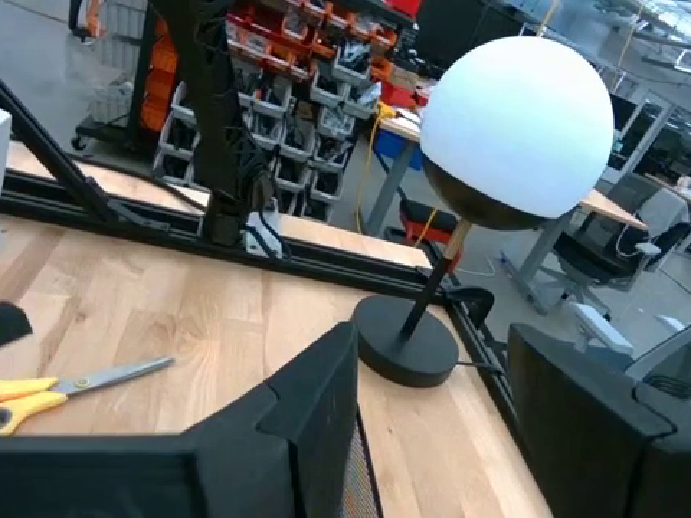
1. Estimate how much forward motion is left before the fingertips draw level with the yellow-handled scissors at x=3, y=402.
Estimated 19.4 cm.
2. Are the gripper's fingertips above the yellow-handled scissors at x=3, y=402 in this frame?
Yes.
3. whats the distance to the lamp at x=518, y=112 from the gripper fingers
My estimate: 37.5 cm.
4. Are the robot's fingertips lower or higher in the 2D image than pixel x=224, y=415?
The robot's fingertips are higher in the 2D image.
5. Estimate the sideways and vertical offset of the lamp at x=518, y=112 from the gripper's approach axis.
Go 11.3 cm right and 3.4 cm up.
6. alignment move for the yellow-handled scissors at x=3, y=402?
I'd say 30.3 cm left and 16.8 cm down.
